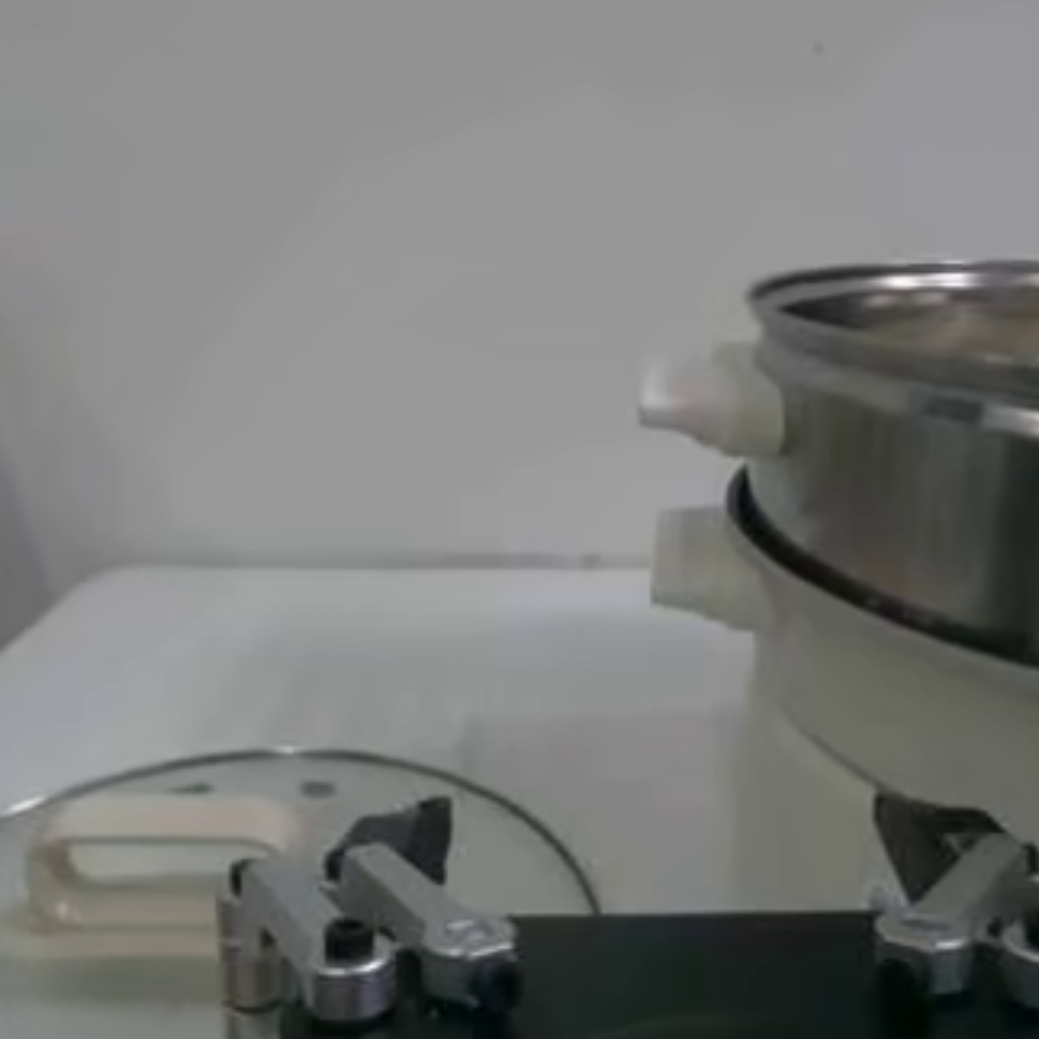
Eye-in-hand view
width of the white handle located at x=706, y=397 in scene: 4.3 centimeters.
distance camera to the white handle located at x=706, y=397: 33.0 centimeters.
